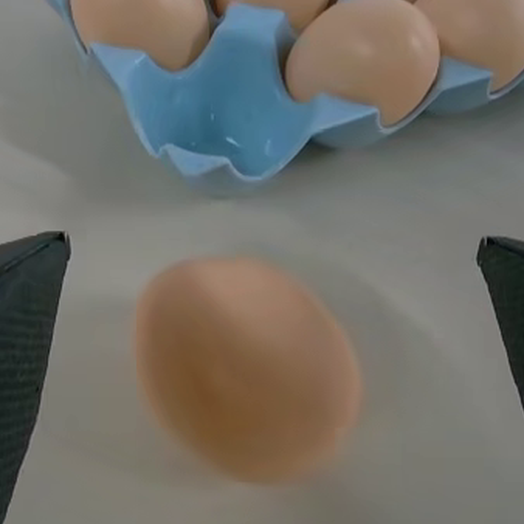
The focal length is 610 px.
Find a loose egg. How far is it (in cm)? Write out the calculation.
Location: (245, 368)
Opposite edges: (146, 289), (339, 440)
Apparent span = √((339 − 146)² + (440 − 289)²) = 245 px
Actual span ≈ 4.7 cm
Distance = focal length × actual span ÷ apparent span = 610 × 4.7 ÷ 245 = 11.7 cm
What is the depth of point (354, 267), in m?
0.174
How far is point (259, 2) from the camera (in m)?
0.197
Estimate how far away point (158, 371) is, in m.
0.113
